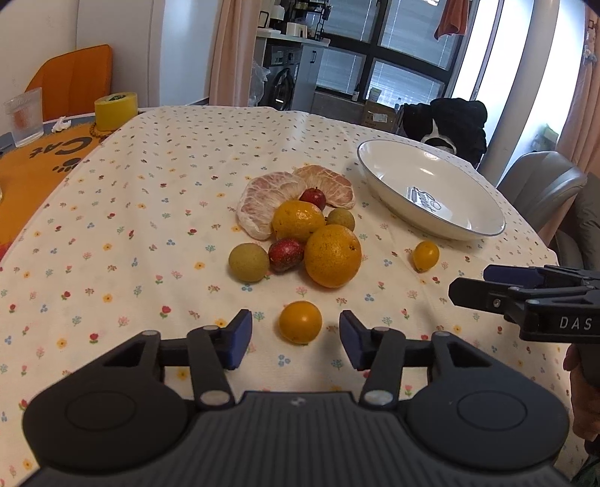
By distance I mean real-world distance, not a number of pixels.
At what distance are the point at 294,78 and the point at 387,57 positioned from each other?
1081mm

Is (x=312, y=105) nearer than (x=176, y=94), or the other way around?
(x=176, y=94)

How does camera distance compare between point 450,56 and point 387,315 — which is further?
point 450,56

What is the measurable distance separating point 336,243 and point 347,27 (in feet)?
9.624

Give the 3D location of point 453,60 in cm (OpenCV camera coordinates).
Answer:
(149.1, -181.6, 188.4)

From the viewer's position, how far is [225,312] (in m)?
0.170

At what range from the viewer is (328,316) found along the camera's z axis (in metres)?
0.184

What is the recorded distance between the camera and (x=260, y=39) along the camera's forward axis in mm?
1220

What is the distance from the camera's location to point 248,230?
0.727ft

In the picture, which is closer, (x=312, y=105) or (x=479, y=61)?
(x=479, y=61)

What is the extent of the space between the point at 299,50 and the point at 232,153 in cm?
192.1

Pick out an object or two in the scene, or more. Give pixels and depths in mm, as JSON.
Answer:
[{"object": "cloth", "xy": [150, 209], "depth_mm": 214}, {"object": "small orange", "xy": [300, 322], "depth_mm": 156}, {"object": "green fruit", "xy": [249, 261], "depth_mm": 181}, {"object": "red fruit", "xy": [285, 254], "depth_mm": 191}]

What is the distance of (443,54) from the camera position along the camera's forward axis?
189.6cm

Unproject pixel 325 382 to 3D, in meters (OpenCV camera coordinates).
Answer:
(0.017, 0.076, 0.148)

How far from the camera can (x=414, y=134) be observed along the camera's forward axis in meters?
1.116

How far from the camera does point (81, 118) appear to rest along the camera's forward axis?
0.388 metres

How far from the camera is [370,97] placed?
2404 mm

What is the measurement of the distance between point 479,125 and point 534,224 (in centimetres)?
56.1
